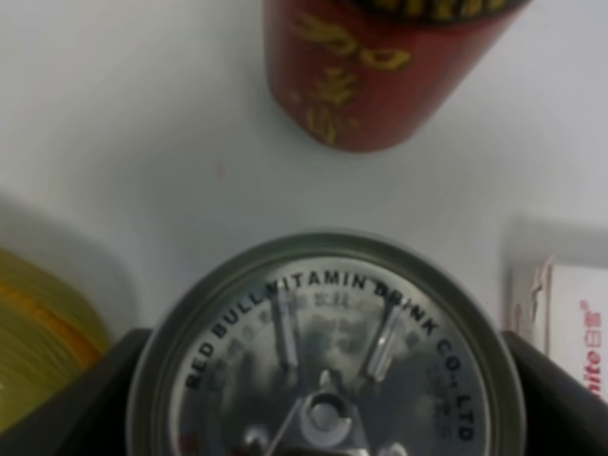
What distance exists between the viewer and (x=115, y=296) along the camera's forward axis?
0.191 meters

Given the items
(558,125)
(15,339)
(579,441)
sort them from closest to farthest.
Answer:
(579,441) < (15,339) < (558,125)

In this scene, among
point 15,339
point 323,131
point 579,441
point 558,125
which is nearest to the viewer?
point 579,441

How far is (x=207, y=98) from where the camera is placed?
20.4 centimetres

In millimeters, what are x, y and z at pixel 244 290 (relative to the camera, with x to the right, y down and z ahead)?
(-9, 9, 92)

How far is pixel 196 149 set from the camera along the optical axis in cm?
20.0

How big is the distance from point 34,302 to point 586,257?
0.592 ft

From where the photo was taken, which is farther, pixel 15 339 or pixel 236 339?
pixel 15 339

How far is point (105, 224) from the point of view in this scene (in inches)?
7.65

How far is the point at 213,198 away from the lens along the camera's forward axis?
0.198 m

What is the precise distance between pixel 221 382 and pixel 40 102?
0.495 ft

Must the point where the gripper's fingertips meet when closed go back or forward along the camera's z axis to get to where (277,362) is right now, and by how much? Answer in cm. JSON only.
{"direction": "back", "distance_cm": 2.9}

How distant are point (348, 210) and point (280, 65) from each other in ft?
0.196

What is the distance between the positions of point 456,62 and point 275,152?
81 millimetres

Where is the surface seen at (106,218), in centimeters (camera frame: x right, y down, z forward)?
(-6.6, -0.5, 19.5)

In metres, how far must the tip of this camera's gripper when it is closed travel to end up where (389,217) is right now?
0.093

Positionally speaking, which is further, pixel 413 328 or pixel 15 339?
pixel 15 339

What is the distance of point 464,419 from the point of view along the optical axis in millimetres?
91

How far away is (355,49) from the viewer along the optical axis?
130mm

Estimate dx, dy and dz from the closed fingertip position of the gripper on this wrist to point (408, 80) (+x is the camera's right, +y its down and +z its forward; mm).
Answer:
(22, -68, 22)

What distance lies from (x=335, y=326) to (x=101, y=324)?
111 mm

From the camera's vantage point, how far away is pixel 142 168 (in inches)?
7.81

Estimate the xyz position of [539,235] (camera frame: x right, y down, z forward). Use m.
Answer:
(0.084, 0.001, 0.204)

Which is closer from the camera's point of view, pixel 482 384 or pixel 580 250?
pixel 482 384

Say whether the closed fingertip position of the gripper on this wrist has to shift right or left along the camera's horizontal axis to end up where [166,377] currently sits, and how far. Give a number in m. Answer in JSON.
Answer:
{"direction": "left", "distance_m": 0.025}

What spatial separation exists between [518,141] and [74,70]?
16.0 centimetres

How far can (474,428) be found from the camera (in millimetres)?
91
